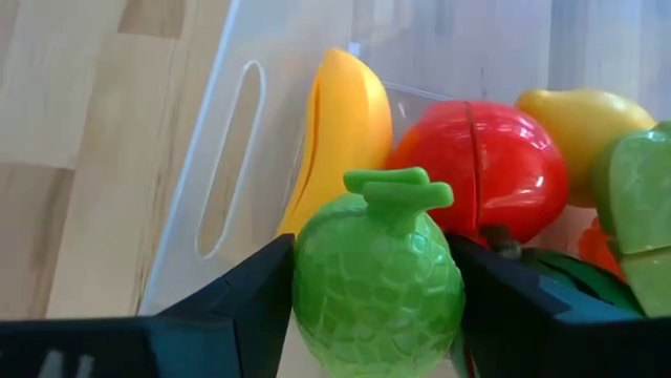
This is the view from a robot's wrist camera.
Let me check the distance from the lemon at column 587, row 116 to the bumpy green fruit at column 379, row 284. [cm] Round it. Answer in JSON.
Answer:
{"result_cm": 10}
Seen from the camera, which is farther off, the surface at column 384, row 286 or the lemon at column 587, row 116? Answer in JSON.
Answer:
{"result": "lemon at column 587, row 116"}
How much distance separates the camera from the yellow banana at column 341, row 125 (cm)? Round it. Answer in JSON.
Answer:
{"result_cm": 13}
